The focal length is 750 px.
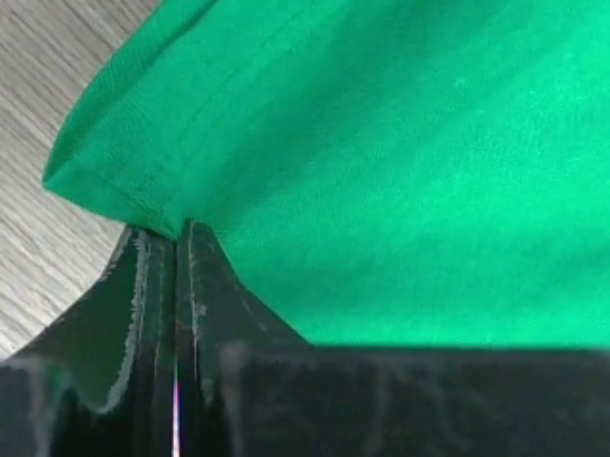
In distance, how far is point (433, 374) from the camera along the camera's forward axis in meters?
0.036

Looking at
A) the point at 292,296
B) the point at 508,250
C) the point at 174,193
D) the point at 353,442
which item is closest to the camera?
the point at 353,442

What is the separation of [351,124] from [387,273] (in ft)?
0.150

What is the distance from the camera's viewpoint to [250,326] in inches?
3.65

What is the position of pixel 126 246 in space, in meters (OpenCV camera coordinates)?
(-0.030, 0.003, 0.123)

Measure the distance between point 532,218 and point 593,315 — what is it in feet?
0.145

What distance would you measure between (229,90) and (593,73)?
0.108 m

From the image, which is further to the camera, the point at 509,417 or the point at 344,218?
the point at 344,218

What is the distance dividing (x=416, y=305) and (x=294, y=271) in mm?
41

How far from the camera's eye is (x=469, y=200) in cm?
22.3

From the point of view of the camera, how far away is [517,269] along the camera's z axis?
0.238m

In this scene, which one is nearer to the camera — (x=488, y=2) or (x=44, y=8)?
(x=44, y=8)

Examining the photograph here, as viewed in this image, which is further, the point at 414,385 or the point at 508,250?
the point at 508,250

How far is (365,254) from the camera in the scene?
0.707 ft

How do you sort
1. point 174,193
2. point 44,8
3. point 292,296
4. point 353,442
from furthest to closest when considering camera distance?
1. point 292,296
2. point 174,193
3. point 44,8
4. point 353,442

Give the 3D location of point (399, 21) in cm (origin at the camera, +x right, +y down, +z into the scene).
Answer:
(2.5, -5.4, 19.8)

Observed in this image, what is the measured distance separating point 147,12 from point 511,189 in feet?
0.383

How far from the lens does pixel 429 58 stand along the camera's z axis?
20.3cm

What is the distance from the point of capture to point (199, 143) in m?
0.189

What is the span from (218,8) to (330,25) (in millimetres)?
30

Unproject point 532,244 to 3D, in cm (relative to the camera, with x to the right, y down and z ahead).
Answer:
(6.7, 0.4, 23.8)

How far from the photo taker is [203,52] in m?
0.183

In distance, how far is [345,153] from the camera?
203 mm
